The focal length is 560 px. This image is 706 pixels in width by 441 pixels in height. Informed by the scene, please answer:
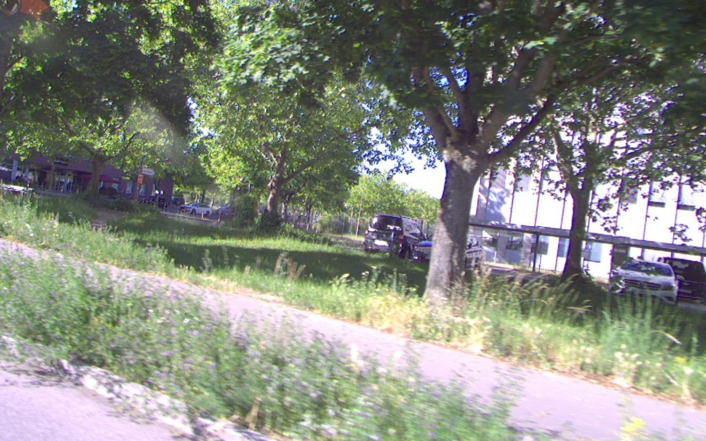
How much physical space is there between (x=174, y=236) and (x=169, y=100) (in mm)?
7838

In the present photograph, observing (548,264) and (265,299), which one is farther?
(548,264)

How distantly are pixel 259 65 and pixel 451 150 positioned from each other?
10.1 ft

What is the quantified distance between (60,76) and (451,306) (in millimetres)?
10987

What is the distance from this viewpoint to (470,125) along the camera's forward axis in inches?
334

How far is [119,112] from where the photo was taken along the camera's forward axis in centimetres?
1160

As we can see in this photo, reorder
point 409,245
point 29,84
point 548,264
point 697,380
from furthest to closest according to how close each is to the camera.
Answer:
1. point 548,264
2. point 409,245
3. point 29,84
4. point 697,380

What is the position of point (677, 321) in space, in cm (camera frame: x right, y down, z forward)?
(821, 246, 1553)

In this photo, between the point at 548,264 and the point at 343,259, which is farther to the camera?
the point at 548,264

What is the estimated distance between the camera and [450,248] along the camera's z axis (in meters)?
8.37

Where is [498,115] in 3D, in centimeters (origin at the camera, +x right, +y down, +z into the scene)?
(200, -141, 811)

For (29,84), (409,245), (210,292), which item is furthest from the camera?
(409,245)

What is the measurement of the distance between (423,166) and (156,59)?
13.9 metres

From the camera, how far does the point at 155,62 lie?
1263 cm

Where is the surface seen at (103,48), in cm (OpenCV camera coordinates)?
(-494, -329, 1057)

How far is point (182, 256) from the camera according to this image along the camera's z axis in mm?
14438

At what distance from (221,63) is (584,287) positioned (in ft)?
45.7

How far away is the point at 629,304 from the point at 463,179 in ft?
36.2

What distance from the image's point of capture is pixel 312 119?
70.3 feet

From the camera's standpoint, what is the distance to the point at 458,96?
846cm

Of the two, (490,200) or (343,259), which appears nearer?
(343,259)

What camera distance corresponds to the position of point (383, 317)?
7520 mm

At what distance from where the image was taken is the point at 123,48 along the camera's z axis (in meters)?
10.6
